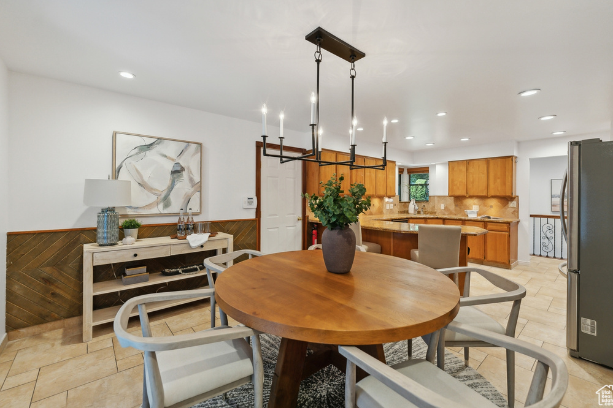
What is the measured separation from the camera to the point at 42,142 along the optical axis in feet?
8.47

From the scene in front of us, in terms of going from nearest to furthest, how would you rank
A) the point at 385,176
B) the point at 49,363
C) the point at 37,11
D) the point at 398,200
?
the point at 37,11
the point at 49,363
the point at 385,176
the point at 398,200

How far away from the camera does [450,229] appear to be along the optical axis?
2.80 meters

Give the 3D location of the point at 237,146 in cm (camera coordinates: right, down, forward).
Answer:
(-99, -82, 387)

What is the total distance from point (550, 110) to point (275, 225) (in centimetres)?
401

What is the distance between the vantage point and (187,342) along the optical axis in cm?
103

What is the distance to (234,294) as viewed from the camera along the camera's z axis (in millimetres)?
1310

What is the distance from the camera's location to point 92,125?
2.81 meters

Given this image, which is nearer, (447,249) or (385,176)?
(447,249)

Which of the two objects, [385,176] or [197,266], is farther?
[385,176]

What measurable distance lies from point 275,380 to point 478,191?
19.2 ft

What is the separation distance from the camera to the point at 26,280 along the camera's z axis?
252 cm

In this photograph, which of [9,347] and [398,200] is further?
[398,200]

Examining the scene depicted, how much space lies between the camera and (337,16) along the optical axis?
1.65 m

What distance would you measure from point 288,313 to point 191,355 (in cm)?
59

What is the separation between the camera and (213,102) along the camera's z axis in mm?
3224

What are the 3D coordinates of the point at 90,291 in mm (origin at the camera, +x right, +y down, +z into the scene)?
(-1950, 789, 2462)

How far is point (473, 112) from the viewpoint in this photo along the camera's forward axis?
350 centimetres

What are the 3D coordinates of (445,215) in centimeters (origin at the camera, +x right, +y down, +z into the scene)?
(331, 27, 641)

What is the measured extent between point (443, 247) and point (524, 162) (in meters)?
3.92

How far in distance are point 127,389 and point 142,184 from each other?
2.03 meters

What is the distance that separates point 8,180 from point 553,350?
4.97 m

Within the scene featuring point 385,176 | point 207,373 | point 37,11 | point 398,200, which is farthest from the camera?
point 398,200
